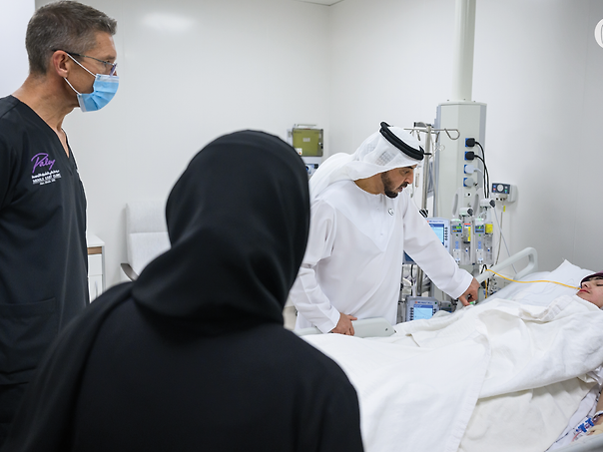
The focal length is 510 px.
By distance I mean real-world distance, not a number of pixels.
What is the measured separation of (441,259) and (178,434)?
2.22 meters

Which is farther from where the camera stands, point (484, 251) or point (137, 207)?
point (137, 207)

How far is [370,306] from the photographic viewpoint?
8.08 feet

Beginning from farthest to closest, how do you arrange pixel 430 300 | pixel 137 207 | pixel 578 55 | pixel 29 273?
pixel 137 207
pixel 578 55
pixel 430 300
pixel 29 273

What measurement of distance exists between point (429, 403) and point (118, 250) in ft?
13.6

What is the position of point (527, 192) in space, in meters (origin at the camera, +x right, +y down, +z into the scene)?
(1.67, -0.25, 3.76)

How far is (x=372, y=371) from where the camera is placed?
1679mm

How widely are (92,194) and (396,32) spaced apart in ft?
10.8

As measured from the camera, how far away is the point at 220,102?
5.39 metres

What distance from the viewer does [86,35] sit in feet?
5.17

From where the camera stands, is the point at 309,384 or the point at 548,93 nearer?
the point at 309,384

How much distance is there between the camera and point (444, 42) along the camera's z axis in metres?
4.33

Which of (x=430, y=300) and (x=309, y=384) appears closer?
(x=309, y=384)

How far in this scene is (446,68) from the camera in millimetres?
4318

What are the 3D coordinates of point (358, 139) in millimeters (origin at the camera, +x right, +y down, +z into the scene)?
(625, -946, 5546)

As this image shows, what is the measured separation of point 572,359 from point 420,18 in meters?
3.61

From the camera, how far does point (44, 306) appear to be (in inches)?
58.5

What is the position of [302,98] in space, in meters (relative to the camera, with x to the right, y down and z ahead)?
(0.02, -1.47, 5.86)

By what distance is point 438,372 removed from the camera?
170cm

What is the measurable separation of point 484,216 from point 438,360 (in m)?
1.79

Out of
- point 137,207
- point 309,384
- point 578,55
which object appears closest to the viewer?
point 309,384

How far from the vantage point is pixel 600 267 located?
131 inches

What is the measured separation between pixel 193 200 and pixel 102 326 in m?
0.21
